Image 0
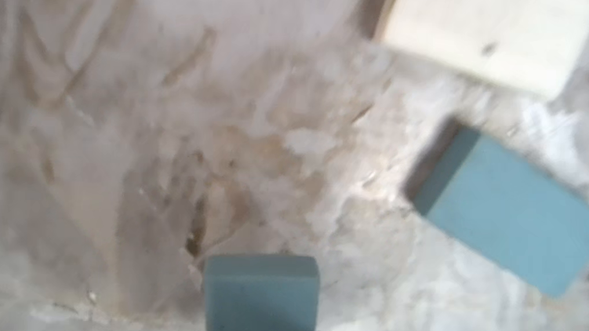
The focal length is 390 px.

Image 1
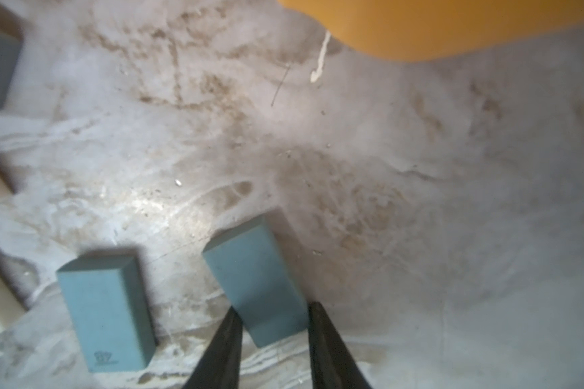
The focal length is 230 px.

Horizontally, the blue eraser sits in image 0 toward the right.
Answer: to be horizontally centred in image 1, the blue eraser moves right.
